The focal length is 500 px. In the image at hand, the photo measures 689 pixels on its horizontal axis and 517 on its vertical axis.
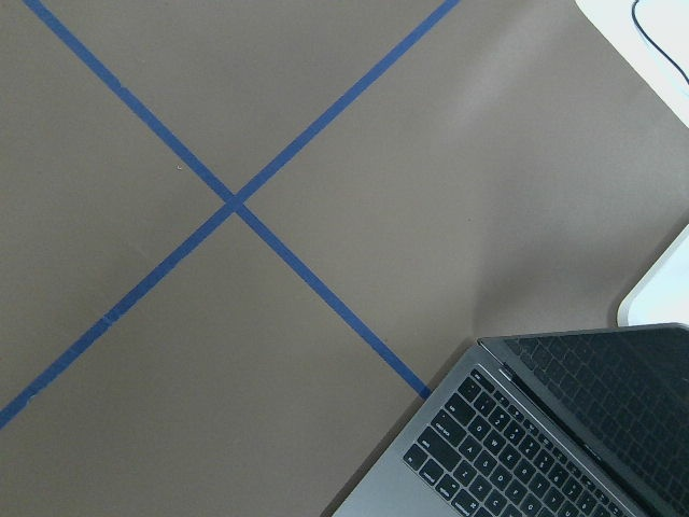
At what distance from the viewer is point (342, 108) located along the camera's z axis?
0.457 m

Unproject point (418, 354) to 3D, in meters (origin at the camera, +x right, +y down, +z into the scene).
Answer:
(0.066, 0.084, 0.444)

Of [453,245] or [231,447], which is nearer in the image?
[231,447]

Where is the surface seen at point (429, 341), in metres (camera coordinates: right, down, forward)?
(0.076, 0.073, 0.448)

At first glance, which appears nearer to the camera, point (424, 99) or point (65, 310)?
point (65, 310)

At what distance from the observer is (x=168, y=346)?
1.324 feet

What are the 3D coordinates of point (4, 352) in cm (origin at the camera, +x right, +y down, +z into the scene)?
(-25.9, 7.0, 37.9)

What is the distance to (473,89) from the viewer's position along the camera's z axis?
1.594 ft

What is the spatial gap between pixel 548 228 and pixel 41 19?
486 millimetres

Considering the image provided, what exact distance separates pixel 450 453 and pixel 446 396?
48 mm

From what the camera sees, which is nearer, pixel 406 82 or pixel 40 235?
pixel 40 235

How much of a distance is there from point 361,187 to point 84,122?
238 millimetres

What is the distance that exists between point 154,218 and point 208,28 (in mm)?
176

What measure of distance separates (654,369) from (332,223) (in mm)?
263

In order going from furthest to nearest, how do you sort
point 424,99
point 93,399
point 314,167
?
point 424,99 > point 314,167 > point 93,399

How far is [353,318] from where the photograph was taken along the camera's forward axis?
1.432ft

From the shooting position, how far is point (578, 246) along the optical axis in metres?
0.489

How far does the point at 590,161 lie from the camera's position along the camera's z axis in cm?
50.3

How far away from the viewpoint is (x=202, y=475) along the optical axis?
0.397m

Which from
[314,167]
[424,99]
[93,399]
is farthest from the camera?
[424,99]

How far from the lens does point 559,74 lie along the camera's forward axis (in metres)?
0.507

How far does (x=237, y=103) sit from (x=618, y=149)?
15.06 inches

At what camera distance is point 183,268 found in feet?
1.355
